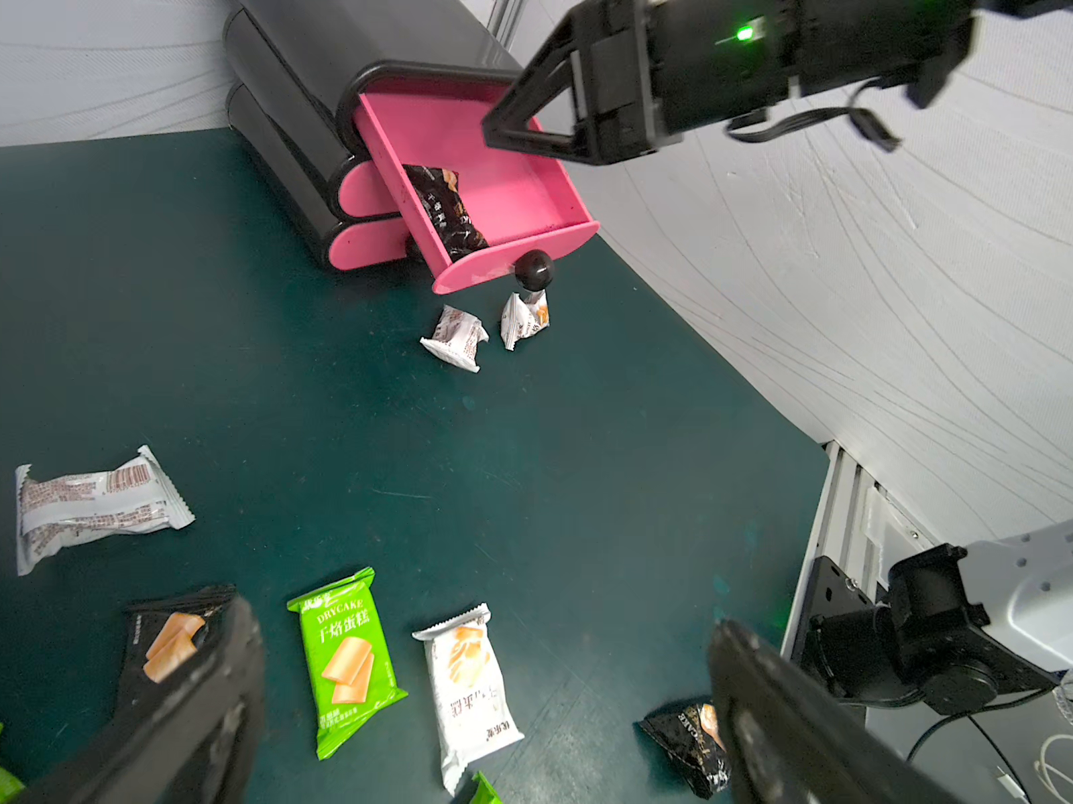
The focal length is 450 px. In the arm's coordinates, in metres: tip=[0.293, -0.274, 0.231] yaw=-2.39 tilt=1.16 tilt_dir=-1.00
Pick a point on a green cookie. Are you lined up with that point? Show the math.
Green cookie: pixel (346, 662)
Going straight down, the gripper lands at: (343, 715)
Error right in the picture ≈ -0.004 m
Error up in the picture ≈ 0.024 m
Picture right, in the arm's axes = (cos(yaw), sin(yaw)) = (cos(-2.39), sin(-2.39)) = (-0.731, -0.683)
Picture up, in the arm's axes = (-sin(yaw), cos(yaw)) = (0.683, -0.731)
Move = error right × picture right + error up × picture up = -0.004 × (-0.731, -0.683) + 0.024 × (0.683, -0.731) = (0.019, -0.015) m
Target = tip + move = (0.293, -0.274) + (0.019, -0.015) = (0.312, -0.289) m
Length of the move = √(0.019² + (-0.015)²) = 0.024 m
Lined up (within 0.02 m)? 0.024 ≥ 0.02, so no
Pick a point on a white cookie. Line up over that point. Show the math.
White cookie: pixel (468, 690)
Going straight down, the gripper lands at: (343, 715)
Error right in the picture ≈ 0.071 m
Error up in the picture ≈ 0.013 m
Picture right, in the arm's axes = (cos(yaw), sin(yaw)) = (cos(-2.39), sin(-2.39)) = (-0.731, -0.683)
Picture up, in the arm's axes = (-sin(yaw), cos(yaw)) = (0.683, -0.731)
Move = error right × picture right + error up × picture up = 0.071 × (-0.731, -0.683) + 0.013 × (0.683, -0.731) = (-0.043, -0.058) m
Target = tip + move = (0.293, -0.274) + (-0.043, -0.058) = (0.250, -0.332) m
Length of the move = √((-0.043)² + (-0.058)²) = 0.072 m
Lined up to begin with (within 0.02 m)? 0.072 ≥ 0.02, so no
